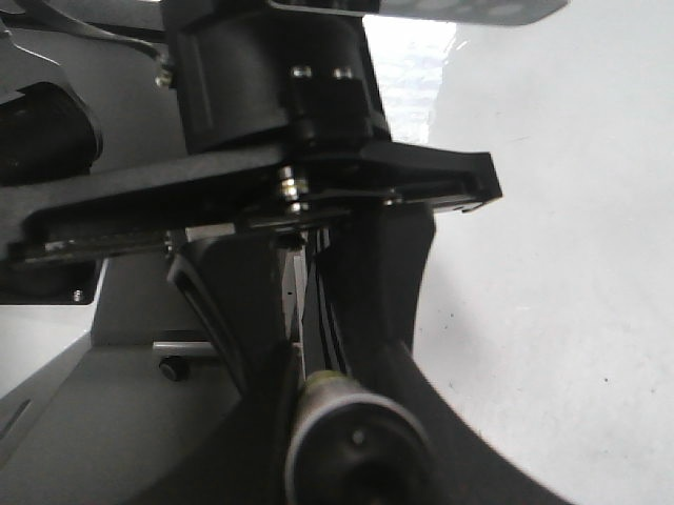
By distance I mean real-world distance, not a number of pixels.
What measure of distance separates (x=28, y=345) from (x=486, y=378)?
341mm

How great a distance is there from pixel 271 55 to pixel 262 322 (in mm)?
74

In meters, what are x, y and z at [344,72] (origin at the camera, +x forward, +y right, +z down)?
(0.146, 0.001, -0.048)

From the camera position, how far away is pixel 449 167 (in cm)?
16.8

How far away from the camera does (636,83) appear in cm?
32.0

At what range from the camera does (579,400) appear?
0.237m

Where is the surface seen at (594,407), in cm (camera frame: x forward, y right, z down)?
(23.1, 11.3, 7.4)

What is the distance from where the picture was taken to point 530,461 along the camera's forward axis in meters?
0.236

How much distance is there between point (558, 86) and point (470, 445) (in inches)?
13.51

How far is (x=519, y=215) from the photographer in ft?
1.039

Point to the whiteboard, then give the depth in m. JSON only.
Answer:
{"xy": [547, 264], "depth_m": 0.286}

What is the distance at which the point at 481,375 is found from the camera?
0.273m

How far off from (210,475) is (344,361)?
0.064 meters

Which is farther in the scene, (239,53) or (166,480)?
(239,53)

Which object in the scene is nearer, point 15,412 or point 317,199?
point 317,199

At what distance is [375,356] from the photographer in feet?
0.341

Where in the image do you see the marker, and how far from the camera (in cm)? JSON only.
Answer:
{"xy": [353, 453], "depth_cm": 7.3}

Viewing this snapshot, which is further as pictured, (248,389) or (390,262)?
(390,262)

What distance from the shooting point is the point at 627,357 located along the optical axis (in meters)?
0.234
